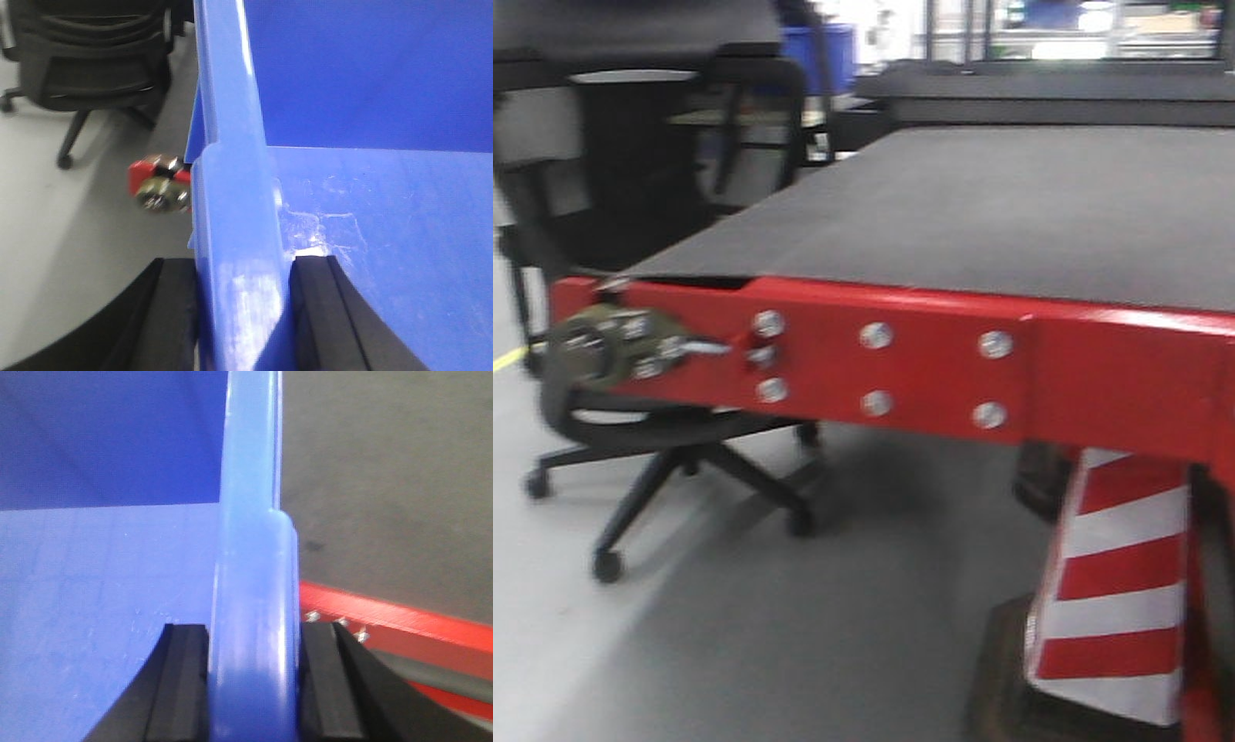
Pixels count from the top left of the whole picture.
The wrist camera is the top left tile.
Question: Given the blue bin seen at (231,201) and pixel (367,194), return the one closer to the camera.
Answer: blue bin seen at (231,201)

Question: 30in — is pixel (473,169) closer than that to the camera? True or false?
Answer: True.

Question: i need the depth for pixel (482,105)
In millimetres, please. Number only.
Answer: 315

